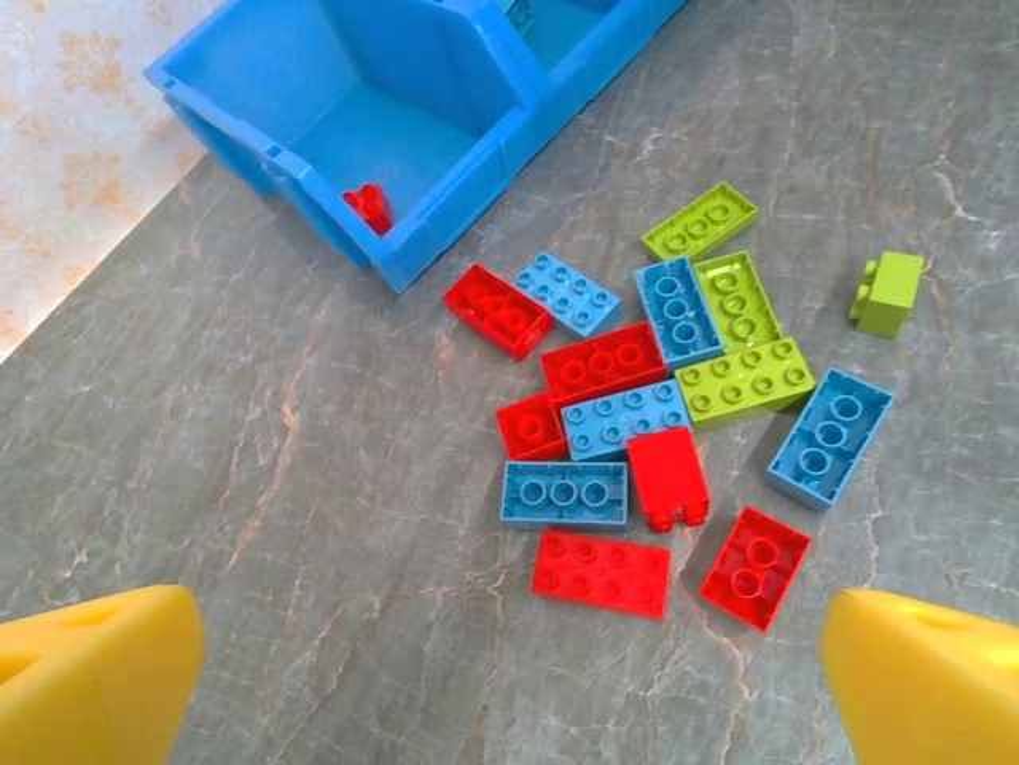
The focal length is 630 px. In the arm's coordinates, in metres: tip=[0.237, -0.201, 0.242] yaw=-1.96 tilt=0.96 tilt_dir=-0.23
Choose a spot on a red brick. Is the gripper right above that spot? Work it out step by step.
Red brick: at (601, 572)
Going straight down, the gripper lands at: (628, 683)
Offset right in the picture ≈ -0.008 m
Offset up in the picture ≈ 0.048 m
Picture right, in the arm's axes = (cos(yaw), sin(yaw)) = (cos(-1.96), sin(-1.96)) = (-0.379, -0.925)
Picture up, in the arm's axes = (-sin(yaw), cos(yaw)) = (0.925, -0.379)
Move = offset right * picture right + offset up * picture up = -0.008 * (-0.379, -0.925) + 0.048 * (0.925, -0.379) = (0.047, -0.011) m
New position = tip + move = (0.237, -0.201) + (0.047, -0.011) = (0.284, -0.212) m
Distance to move = sqrt(0.047^2 + (-0.011)^2) = 0.048 m
Lined up (within 0.02 m)? 0.048 >= 0.02, so no
